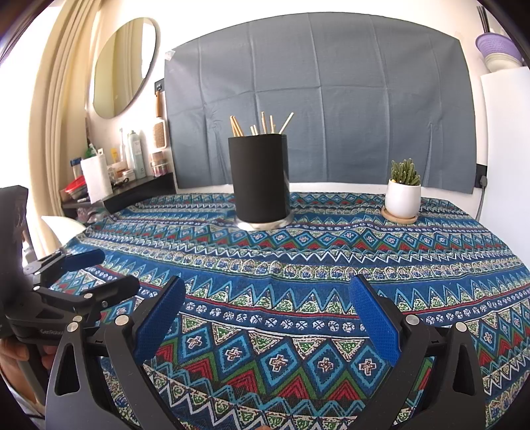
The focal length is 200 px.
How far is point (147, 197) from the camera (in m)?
0.65
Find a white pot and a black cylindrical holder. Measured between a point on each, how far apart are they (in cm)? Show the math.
White pot: pixel (401, 199), depth ~ 32.0 cm
Black cylindrical holder: pixel (258, 158), depth ~ 32.1 cm
Difference in the image plane ~ 27.5 cm
Depth difference = 32.1 - 32.0 = 0.1 cm
Total distance = sqrt(difference in the image plane**2 + depth difference**2) = sqrt(27.5**2 + 0.1**2) = 27.5 cm
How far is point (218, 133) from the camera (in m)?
0.65
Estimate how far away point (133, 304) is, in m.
0.19
